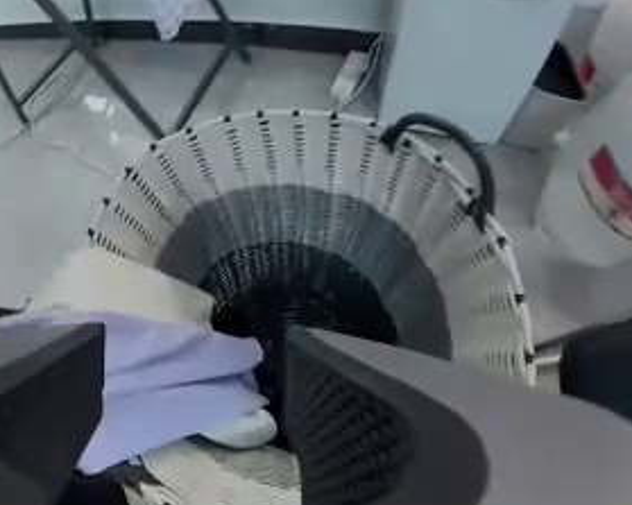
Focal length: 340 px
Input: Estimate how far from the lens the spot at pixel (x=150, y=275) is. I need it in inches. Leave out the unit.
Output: 13.1
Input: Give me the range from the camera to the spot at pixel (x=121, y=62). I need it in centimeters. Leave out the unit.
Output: 90.0
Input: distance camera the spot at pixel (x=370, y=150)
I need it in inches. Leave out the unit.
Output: 15.2
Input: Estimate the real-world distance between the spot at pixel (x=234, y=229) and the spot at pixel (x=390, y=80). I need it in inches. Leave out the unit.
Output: 18.8
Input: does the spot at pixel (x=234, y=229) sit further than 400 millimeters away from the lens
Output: yes
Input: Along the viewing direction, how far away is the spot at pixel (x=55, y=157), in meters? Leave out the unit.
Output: 0.755
